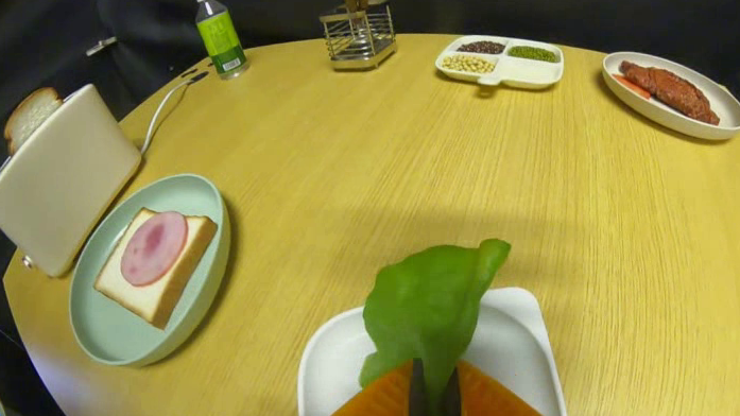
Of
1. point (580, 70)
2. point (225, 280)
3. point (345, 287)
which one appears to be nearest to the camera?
point (345, 287)

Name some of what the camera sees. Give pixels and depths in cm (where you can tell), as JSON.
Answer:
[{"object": "cream toaster", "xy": [61, 177]}, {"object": "green bottle", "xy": [220, 34], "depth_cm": 51.2}, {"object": "green leaf", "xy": [430, 305]}, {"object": "white tray", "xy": [526, 342], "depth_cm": 17.1}, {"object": "toaster cord", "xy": [153, 124]}, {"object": "round wooden table", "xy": [600, 237], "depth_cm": 20.6}]

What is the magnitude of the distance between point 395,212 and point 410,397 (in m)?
0.17

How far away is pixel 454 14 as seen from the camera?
20.94 inches

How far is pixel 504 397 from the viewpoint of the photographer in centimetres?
9.9

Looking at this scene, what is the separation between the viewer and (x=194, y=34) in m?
0.77

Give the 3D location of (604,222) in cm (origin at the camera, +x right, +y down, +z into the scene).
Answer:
(17.1, 1.0, 21.4)

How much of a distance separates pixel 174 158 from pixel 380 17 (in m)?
0.40

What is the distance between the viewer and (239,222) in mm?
292

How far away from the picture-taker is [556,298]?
0.19 metres

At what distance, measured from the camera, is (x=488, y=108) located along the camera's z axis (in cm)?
33.9

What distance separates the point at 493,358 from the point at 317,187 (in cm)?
20.9

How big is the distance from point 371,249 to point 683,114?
1.265ft

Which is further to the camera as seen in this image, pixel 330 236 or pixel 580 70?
pixel 580 70

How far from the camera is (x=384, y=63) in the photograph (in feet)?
1.59

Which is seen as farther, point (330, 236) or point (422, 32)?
point (422, 32)

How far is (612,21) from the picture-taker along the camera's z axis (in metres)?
0.41

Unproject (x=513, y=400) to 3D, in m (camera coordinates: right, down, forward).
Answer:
(0.047, 0.077, 0.096)
